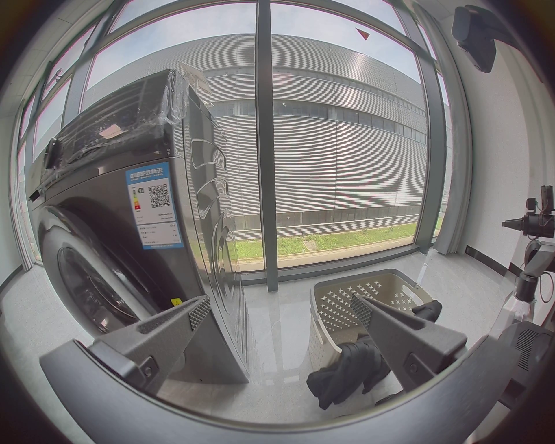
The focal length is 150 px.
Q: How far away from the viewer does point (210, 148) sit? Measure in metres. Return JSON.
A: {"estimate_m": 0.293}
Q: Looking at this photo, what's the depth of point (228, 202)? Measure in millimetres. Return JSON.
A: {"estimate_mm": 503}
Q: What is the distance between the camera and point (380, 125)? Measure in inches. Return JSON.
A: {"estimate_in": 31.2}
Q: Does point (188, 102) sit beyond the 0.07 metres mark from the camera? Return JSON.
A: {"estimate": true}
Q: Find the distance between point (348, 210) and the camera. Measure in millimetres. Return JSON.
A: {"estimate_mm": 965}
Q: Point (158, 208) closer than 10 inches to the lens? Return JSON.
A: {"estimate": true}
